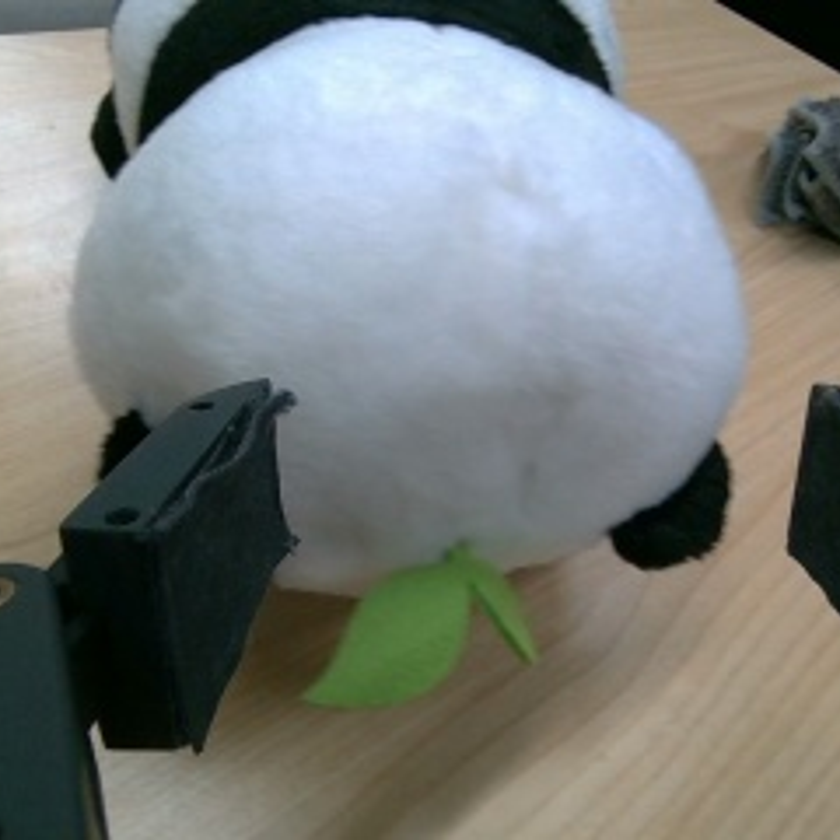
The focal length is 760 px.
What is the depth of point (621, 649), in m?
0.20
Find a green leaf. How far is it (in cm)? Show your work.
Pixel: (411, 631)
Endpoints: (391, 578), (426, 691)
Apparent size = √((426 - 391)² + (691 - 578)²) = 118 px
True size ≈ 2.0 cm
Depth = focal length · true size / apparent size = 760 · 2.0 / 118 = 12.9 cm
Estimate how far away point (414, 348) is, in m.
0.12
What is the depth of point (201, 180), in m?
0.12
